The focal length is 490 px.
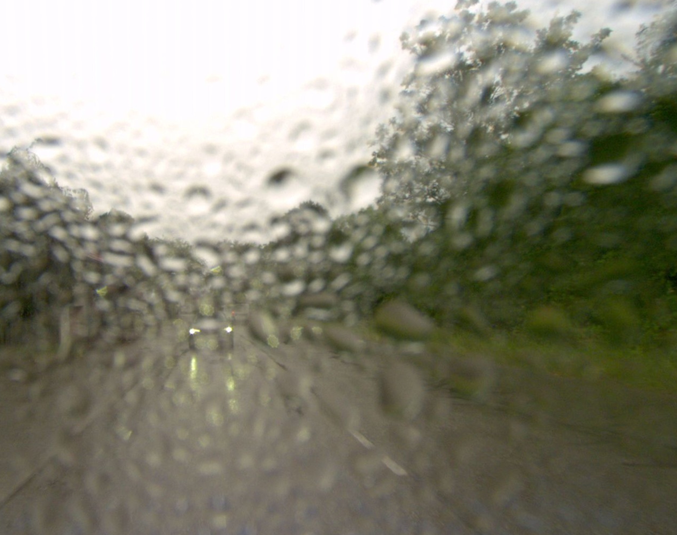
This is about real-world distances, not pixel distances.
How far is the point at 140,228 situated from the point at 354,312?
5132 cm

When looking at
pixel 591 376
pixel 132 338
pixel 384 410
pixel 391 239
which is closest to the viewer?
pixel 384 410

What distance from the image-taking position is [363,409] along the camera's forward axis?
785 centimetres

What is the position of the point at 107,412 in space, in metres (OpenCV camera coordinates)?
(-3.74, 2.33, 7.09)

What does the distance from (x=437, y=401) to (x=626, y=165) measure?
634 cm

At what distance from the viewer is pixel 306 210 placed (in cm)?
5583

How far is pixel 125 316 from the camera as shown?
22.0 m

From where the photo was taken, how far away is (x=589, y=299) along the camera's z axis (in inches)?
515

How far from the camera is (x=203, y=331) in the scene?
18.1 m

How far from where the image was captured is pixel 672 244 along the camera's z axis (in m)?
12.2

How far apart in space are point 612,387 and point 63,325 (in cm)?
1690

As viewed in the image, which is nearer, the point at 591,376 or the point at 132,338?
the point at 591,376

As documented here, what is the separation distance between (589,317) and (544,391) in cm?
249

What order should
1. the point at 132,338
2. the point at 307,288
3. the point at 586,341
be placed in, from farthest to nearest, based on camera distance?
the point at 307,288
the point at 132,338
the point at 586,341

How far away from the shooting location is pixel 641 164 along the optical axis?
11.4 metres

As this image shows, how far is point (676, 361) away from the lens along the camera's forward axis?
9.52 metres

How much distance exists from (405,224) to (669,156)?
13029mm

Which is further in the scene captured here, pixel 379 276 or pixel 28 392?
pixel 379 276

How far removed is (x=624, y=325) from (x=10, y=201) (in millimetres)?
16541

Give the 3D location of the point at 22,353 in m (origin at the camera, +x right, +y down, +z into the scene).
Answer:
(-10.25, 2.76, 13.78)

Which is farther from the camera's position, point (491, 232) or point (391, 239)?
point (391, 239)

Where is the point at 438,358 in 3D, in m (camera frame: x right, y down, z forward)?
(2.69, 2.70, 15.25)

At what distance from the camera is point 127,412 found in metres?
7.20
